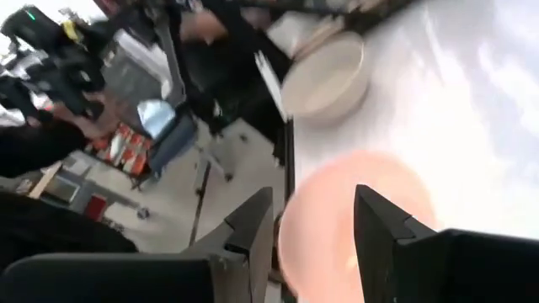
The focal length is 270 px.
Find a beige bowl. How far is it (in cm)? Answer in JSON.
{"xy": [326, 80], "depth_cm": 54.5}
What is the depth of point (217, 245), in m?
0.061
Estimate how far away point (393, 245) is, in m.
0.069
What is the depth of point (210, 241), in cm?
6.3
